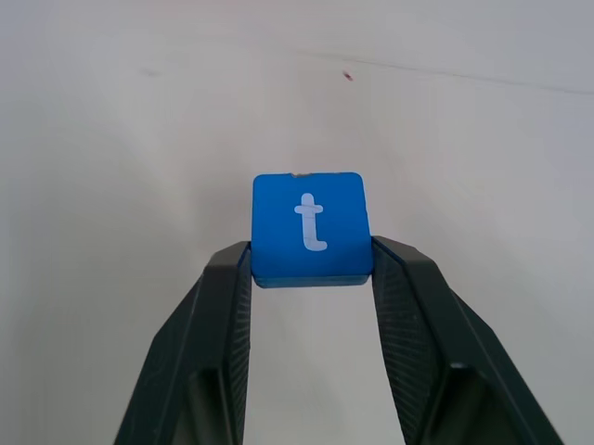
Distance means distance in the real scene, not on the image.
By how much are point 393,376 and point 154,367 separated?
4.9 cm

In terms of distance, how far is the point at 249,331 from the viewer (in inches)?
3.24

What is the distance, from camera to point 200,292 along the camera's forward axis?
0.07 m

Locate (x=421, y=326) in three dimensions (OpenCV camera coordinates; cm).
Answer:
(2.3, 1.8, 6.4)

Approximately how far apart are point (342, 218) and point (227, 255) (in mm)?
33

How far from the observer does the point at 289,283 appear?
0.10 m

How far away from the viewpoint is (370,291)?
0.344 feet

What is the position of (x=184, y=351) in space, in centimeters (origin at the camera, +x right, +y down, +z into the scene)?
(-1.8, 2.2, 6.1)

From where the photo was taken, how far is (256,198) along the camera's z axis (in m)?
0.10

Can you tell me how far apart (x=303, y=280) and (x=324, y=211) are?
2.0 centimetres

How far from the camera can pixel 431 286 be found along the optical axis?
69 mm

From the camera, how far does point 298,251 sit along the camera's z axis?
97mm

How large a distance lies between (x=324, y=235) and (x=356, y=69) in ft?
0.49

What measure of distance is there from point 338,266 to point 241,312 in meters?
0.03

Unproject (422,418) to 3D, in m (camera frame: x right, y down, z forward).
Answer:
(0.023, 0.035, 0.064)

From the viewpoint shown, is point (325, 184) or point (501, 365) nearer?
point (501, 365)

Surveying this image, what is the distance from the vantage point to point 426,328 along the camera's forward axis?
6.2 centimetres

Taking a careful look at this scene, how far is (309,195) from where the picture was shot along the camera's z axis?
104 mm

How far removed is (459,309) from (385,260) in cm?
2.3
